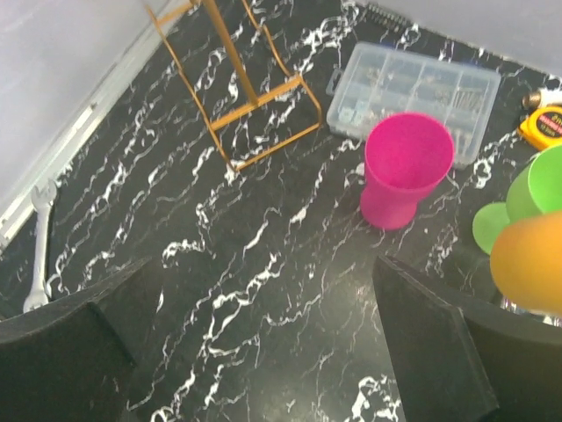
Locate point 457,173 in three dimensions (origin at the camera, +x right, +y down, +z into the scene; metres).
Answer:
(0.240, -0.051, 0.524)

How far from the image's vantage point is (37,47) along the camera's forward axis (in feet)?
1.949

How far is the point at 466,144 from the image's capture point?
492 millimetres

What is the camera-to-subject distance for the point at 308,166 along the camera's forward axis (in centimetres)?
55.9

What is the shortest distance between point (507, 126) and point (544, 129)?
0.045 metres

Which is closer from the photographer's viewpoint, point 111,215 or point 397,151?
point 397,151

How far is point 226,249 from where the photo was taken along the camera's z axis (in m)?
0.542

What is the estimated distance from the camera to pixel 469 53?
57.5 centimetres

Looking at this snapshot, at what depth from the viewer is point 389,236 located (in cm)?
51.3

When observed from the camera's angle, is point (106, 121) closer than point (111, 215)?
No

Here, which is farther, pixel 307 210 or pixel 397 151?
pixel 307 210

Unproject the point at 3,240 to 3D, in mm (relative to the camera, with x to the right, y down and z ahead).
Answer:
(-459, 49, 612)

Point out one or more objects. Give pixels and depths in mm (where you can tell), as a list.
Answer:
- clear parts box (417,92)
- gold wine glass rack (237,97)
- pink wine glass (407,180)
- black marbled desk (250,246): 538 mm
- yellow tape measure (551,126): 503 mm

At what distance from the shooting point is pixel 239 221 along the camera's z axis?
552 mm

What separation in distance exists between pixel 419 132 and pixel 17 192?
66.7cm

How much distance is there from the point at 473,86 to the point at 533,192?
20.0cm

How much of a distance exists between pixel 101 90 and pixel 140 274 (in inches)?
26.40

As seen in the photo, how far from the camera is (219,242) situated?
54.7cm
